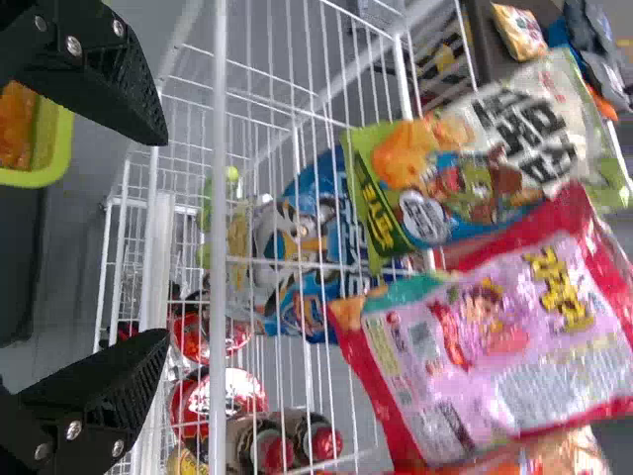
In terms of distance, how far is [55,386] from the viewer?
115 millimetres

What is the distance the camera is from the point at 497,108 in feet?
1.139

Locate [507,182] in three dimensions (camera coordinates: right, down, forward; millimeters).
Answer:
(156, -44, 324)

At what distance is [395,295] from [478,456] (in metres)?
0.140

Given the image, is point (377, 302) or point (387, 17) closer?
point (377, 302)

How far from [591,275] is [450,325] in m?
0.107

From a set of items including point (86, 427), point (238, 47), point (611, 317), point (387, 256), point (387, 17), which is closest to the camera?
point (86, 427)

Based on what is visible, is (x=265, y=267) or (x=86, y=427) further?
(x=265, y=267)

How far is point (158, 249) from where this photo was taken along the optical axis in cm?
80.6

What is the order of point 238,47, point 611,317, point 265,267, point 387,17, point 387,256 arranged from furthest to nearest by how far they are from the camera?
1. point 387,17
2. point 238,47
3. point 265,267
4. point 387,256
5. point 611,317

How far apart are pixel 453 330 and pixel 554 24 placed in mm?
1587

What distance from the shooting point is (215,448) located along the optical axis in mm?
264

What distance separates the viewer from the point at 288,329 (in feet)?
1.553

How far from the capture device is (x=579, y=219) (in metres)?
0.288

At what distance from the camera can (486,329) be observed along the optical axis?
29.3 centimetres

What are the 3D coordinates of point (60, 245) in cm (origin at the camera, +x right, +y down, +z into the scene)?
(-73.1, 3.0, 108.6)

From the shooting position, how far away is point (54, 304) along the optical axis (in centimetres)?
105.0

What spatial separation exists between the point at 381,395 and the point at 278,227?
0.270m

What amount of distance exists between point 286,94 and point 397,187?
1.546 meters

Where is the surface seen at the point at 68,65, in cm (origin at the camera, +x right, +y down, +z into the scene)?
(-6.7, -4.5, 10.3)

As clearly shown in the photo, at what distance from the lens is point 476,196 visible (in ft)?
1.095

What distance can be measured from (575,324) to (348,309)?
16.9 cm
